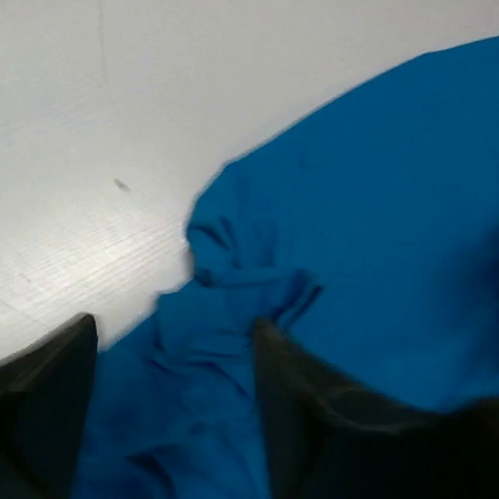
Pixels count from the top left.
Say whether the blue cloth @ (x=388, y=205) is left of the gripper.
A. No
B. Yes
A. No
